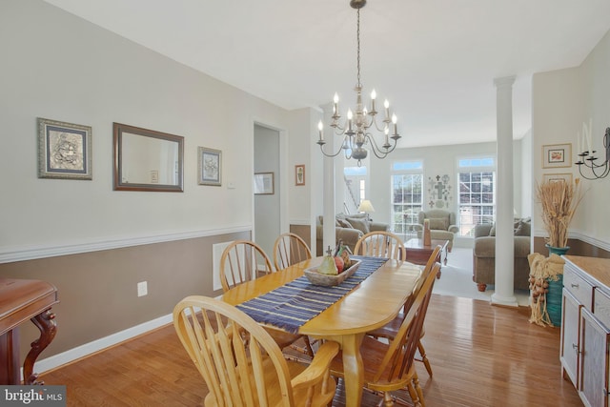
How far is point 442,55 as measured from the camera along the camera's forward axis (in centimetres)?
289

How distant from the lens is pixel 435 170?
803 cm

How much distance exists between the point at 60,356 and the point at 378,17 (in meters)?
3.43

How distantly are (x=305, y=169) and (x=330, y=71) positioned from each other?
1.58 metres

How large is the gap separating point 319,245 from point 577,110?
3.46m

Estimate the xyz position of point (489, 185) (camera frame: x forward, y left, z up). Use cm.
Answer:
(753, -462, 45)

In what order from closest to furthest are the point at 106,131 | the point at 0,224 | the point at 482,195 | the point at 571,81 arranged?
the point at 0,224
the point at 106,131
the point at 571,81
the point at 482,195

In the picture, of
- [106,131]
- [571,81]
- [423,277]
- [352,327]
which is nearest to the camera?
[352,327]

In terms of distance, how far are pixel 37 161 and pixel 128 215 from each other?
0.73m

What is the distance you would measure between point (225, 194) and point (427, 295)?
2.67m

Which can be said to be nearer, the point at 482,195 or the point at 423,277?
the point at 423,277

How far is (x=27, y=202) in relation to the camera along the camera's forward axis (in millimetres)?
2016

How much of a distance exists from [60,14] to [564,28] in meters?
3.87

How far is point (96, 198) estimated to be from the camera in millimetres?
2375

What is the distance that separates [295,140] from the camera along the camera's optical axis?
4574 mm

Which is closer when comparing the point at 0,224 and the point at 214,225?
the point at 0,224

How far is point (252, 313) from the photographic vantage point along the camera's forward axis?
52.8 inches

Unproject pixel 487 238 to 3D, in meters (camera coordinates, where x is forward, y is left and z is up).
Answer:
(3.90, -2.37, -0.46)

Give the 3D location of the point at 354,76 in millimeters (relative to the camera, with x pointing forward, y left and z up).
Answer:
(3367, -550, 1422)

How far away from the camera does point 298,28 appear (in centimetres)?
243

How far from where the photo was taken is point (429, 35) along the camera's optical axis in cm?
253

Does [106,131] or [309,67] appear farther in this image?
[309,67]

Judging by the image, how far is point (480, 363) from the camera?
2.20m
